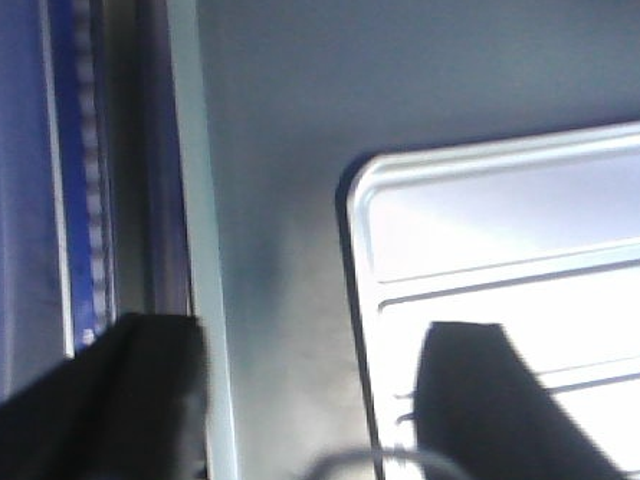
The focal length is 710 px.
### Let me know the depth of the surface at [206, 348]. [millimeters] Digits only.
111

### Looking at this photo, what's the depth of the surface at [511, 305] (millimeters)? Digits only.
266

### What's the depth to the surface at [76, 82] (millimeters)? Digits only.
255

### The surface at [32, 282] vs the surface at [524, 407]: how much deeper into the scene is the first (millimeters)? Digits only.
152

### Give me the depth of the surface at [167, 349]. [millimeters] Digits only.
99

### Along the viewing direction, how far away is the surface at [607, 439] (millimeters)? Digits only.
265

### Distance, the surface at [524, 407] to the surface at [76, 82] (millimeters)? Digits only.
215

